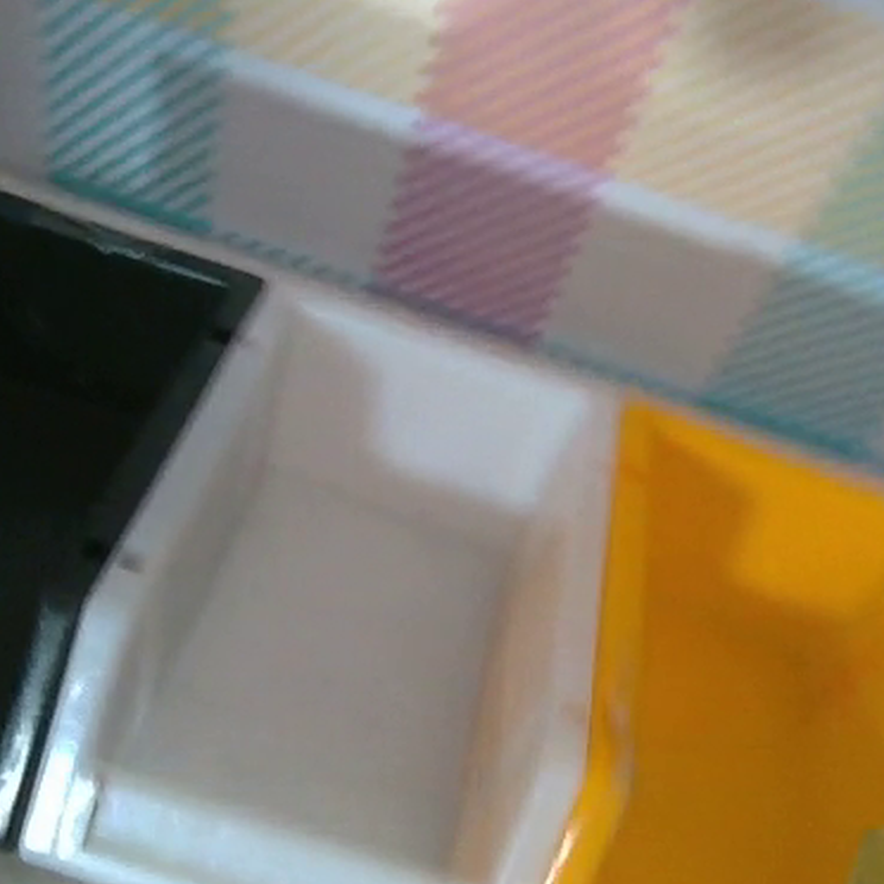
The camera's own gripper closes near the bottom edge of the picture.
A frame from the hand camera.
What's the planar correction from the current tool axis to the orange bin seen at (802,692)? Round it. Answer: Shift 16 cm right and 13 cm down.
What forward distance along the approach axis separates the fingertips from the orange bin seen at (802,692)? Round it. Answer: 21 cm in the pointing direction.
